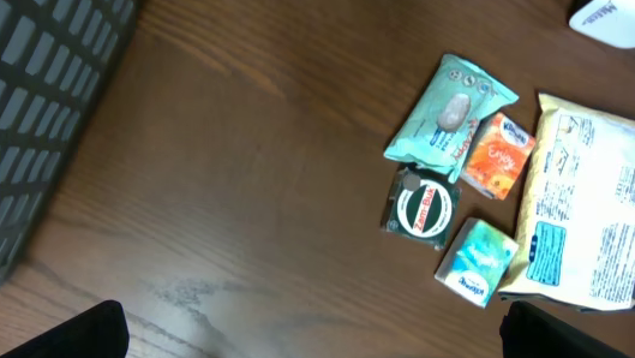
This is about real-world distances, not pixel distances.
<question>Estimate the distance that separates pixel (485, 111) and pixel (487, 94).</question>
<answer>16 millimetres</answer>
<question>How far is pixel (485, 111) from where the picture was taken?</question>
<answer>387 millimetres</answer>
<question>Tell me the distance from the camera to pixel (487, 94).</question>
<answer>382 millimetres</answer>
